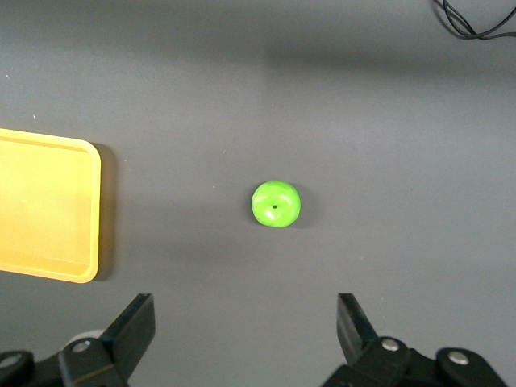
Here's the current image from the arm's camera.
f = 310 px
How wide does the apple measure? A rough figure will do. Around 7 centimeters.
